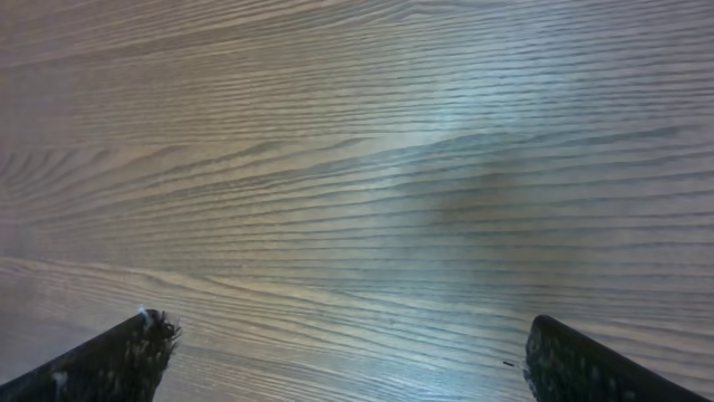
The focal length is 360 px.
pixel (151, 164) camera depth:
335 mm
pixel (211, 233) z distance from camera:
323 mm
z offset pixel (98, 326) from pixel (587, 44):
176 mm
distance from camera to pixel (135, 335):
78 mm
pixel (592, 257) camera depth:
227 mm
real distance pixel (151, 164) to pixel (211, 233):
89 mm
